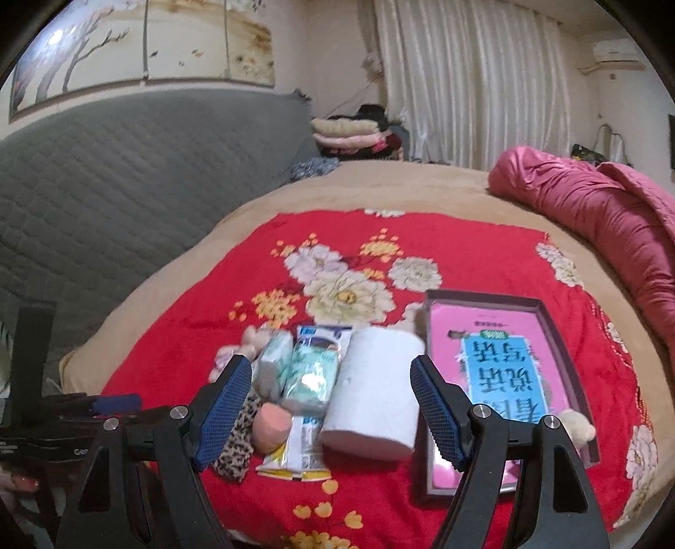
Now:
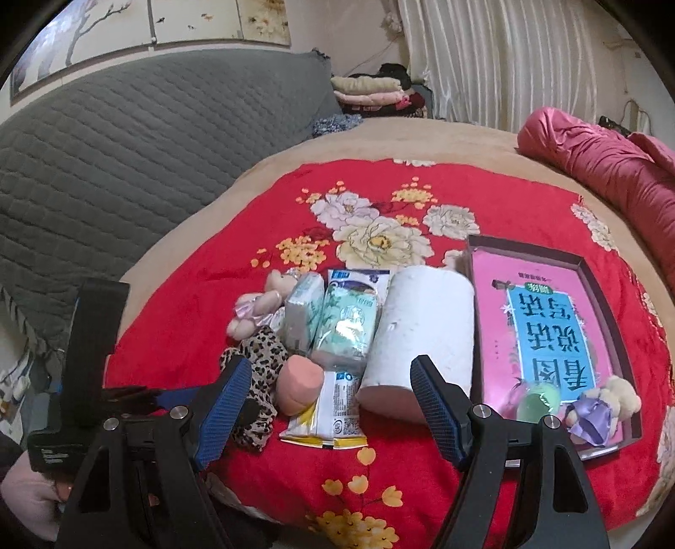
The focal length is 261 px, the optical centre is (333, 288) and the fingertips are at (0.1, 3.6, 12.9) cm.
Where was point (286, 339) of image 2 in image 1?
[260, 389]
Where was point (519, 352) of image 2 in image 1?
[470, 396]
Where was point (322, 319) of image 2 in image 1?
[290, 372]
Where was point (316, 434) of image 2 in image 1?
[287, 468]
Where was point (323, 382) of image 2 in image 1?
[292, 425]
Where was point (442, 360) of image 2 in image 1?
[390, 410]
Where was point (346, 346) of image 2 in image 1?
[310, 396]
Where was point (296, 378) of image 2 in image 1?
[269, 422]
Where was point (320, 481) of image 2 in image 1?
[291, 507]
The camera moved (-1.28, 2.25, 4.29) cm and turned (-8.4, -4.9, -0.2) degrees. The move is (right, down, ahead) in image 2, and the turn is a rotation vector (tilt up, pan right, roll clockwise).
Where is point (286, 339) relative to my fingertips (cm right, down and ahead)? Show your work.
Same point in image 1: (260, 389)
Lens distortion: small
Without the rotation = (260, 389) rotated by (8.4, 4.9, 0.2) degrees = (286, 345)
Shift in y = 345 − 339 = 6 px, too small to triangulate
Estimated depth ≈ 24.3 cm
Right of the camera = (x − centre x) × depth / focal length = (286 − 333) × 24.3 / 261 = -4.4 cm
Down from the camera = (y − centre y) × depth / focal length = (339 − 288) × 24.3 / 261 = 4.7 cm
Offset = (right, down, depth) − fingertips = (-4.4, 4.7, 24.3) − (0.1, 3.6, 12.9) = (-4.5, 1.1, 11.4) cm
Is that point where the fingertips would close? no
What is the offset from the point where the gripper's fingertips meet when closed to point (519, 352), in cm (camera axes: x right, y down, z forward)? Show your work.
Same point in image 1: (470, 396)
Lens distortion: too large to triangulate
Estimated depth ≈ 22.2 cm
Right of the camera ≈ 20.2 cm
Down from the camera ≈ 6.8 cm
Offset = (right, down, depth) − fingertips = (20.2, 6.8, 22.2) − (0.1, 3.6, 12.9) = (20.1, 3.2, 9.3) cm
Is that point where the fingertips would close? no
